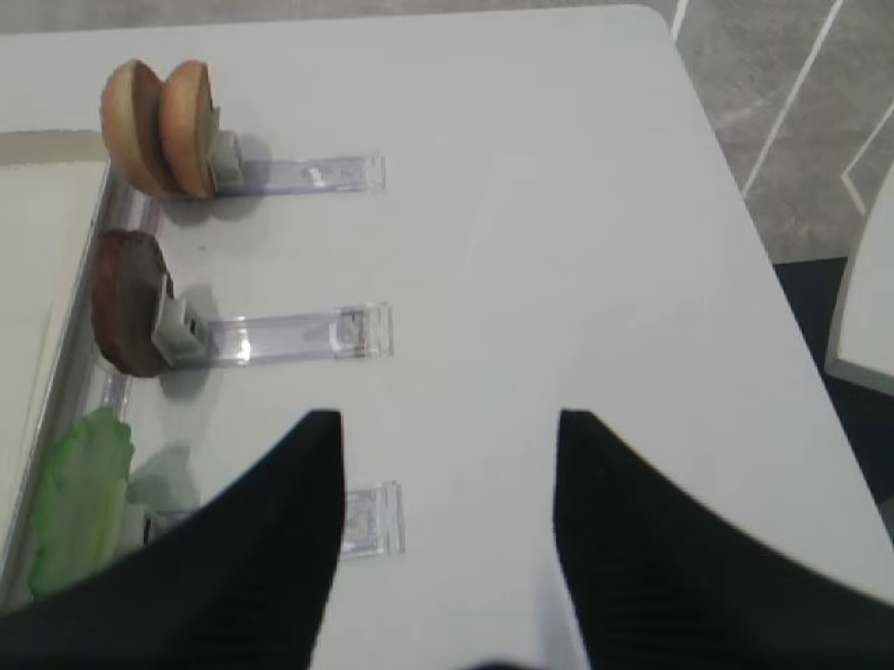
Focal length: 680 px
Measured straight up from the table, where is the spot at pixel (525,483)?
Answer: 0 millimeters
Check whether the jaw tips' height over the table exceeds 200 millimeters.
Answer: Yes
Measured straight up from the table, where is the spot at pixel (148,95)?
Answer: 85 millimeters
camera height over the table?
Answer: 383 millimeters
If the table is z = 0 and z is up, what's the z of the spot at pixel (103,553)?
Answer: 51 millimeters
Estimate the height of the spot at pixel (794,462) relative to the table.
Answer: 0 millimeters
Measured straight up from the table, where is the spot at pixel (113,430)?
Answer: 56 millimeters
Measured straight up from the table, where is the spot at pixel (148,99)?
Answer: 84 millimeters
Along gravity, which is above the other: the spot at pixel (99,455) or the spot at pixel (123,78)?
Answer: The spot at pixel (123,78)
